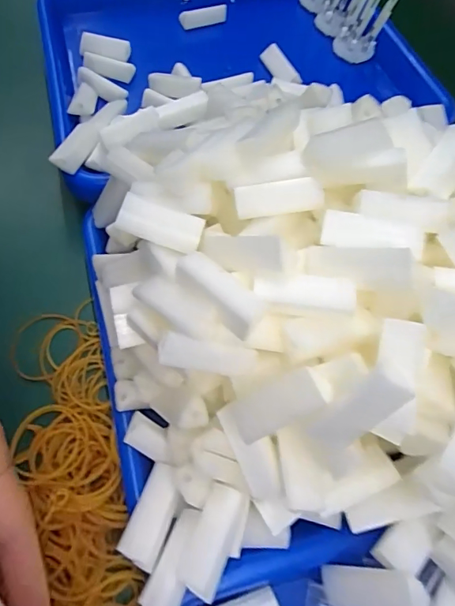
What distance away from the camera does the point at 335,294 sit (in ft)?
0.701

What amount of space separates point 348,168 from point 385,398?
10.9 centimetres

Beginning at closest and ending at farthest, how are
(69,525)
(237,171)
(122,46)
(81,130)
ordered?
(237,171) < (69,525) < (81,130) < (122,46)

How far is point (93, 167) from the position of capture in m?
0.301

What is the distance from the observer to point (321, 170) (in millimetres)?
228

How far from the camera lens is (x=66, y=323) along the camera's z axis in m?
0.315

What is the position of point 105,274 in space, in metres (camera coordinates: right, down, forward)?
(-0.076, -0.019, 0.267)

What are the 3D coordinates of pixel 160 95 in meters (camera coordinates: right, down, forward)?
(-0.056, -0.175, 0.339)

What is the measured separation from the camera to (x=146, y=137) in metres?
0.272

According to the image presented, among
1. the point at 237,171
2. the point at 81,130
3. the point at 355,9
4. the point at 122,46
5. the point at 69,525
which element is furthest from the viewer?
the point at 355,9

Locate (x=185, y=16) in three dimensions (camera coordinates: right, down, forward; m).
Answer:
(-0.041, -0.288, 0.393)

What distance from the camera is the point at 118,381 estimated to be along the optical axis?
0.272 m

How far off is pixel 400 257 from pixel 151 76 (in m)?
0.256

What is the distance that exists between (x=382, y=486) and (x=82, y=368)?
184mm

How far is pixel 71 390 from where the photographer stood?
29.8 centimetres

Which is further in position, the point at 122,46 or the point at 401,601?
the point at 122,46

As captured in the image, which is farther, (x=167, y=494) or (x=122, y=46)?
(x=122, y=46)

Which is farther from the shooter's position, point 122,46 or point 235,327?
point 122,46

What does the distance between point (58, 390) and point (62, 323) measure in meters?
0.045

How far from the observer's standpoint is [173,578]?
0.244 m

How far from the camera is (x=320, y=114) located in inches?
9.77

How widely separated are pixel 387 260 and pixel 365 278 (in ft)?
0.042
